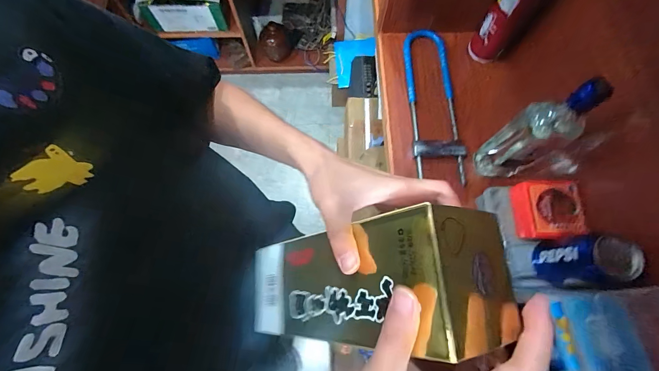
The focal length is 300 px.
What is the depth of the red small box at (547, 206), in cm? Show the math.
Edge pixels: (511, 208), (584, 209)
True size ≈ 10.7 cm
Size in the image = sqrt((584 - 511)^2 + (209 - 208)^2) = 73 px
Depth = focal length * true size / size in the image = 300 * 10.7 / 73 = 44.0 cm
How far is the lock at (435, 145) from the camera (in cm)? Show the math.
Edge pixels: (408, 33), (423, 176)
True size ≈ 28.6 cm
Size in the image = sqrt((423 - 408)^2 + (176 - 33)^2) = 144 px
Depth = focal length * true size / size in the image = 300 * 28.6 / 144 = 59.6 cm
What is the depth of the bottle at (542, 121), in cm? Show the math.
Edge pixels: (475, 152), (610, 95)
True size ≈ 22.1 cm
Size in the image = sqrt((610 - 475)^2 + (152 - 95)^2) = 147 px
Depth = focal length * true size / size in the image = 300 * 22.1 / 147 = 45.1 cm
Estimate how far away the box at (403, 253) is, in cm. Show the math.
Edge pixels: (255, 285), (512, 285)
True size ≈ 22.6 cm
Size in the image = 512 - 255 = 257 px
Depth = focal length * true size / size in the image = 300 * 22.6 / 257 = 26.4 cm
